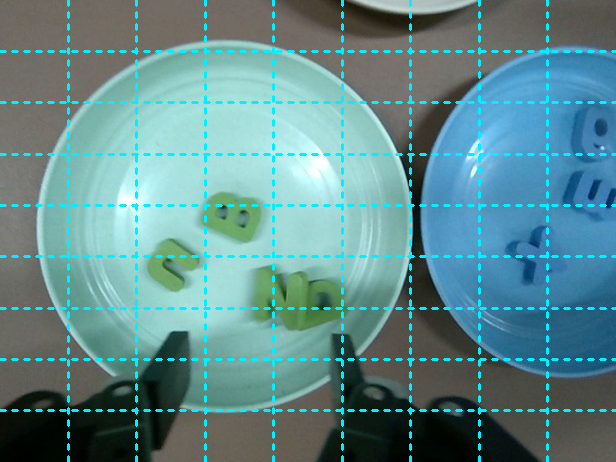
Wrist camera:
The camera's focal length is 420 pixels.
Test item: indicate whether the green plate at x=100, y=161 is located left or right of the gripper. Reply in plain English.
Left.
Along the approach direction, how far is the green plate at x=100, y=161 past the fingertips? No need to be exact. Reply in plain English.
7 centimeters from the fingertips.
